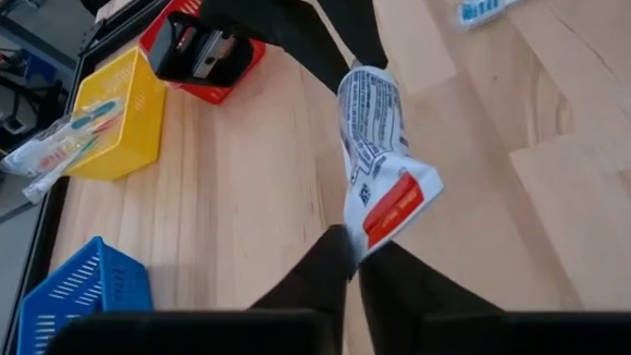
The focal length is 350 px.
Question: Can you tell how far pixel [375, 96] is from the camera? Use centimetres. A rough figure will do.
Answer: Roughly 12 centimetres from the viewpoint.

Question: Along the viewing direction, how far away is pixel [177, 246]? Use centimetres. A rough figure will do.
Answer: Its depth is about 35 centimetres.

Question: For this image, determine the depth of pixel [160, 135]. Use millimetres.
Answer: 440 millimetres.

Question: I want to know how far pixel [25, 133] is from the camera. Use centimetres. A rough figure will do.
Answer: Around 255 centimetres.

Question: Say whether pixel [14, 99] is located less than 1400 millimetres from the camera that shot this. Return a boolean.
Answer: False

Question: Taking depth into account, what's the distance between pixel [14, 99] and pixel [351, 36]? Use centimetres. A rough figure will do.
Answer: Close to 320 centimetres.

